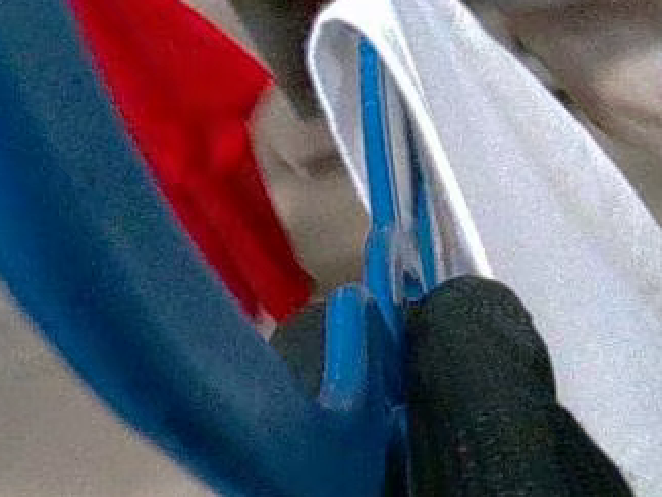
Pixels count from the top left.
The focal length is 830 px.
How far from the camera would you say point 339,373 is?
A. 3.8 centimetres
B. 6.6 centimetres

B.

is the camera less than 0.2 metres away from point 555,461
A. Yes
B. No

A.

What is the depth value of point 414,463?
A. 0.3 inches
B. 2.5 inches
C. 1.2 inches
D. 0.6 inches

B.

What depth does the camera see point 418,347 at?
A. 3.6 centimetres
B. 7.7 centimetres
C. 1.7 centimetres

B.

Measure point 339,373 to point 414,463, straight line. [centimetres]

0.9 centimetres

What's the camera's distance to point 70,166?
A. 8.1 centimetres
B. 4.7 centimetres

B.

